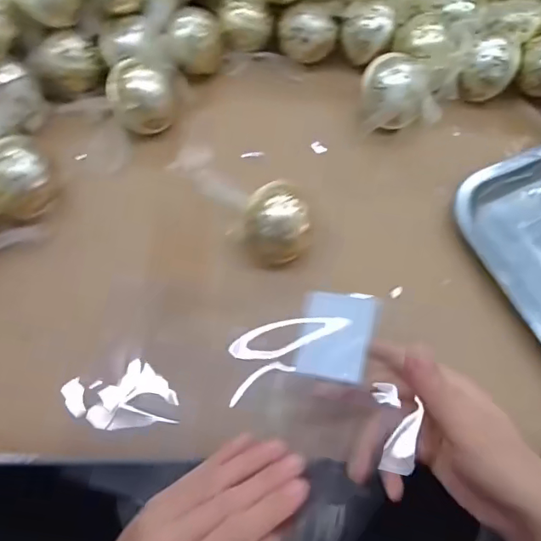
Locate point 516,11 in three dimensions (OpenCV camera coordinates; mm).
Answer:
(226, -238, 479)

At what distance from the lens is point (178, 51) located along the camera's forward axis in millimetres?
455

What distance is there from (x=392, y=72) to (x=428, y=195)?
10.7 cm

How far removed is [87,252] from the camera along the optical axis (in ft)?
1.395

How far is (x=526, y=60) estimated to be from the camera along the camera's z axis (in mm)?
468

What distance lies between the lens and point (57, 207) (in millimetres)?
417

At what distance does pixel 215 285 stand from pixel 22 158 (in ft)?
0.581

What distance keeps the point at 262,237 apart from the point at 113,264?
136 millimetres

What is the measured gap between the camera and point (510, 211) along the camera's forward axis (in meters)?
0.433

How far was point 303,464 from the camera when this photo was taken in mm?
292

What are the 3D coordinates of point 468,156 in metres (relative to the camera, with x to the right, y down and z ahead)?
(0.200, -0.116, 0.523)

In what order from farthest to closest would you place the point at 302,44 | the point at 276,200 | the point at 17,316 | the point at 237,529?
the point at 302,44 → the point at 17,316 → the point at 276,200 → the point at 237,529

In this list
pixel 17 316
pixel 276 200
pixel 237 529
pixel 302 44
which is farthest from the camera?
pixel 302 44

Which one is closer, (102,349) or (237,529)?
(237,529)

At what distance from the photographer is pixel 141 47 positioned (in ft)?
1.458

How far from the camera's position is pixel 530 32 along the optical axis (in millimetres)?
474

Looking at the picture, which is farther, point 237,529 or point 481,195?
point 481,195

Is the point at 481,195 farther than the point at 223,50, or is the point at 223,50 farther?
the point at 223,50

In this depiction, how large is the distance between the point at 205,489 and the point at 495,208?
320 mm

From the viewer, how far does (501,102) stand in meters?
0.497

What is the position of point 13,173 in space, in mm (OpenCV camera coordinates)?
(-193, -72, 382)

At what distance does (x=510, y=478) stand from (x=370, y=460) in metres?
0.077

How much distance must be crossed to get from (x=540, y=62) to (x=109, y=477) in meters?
0.494
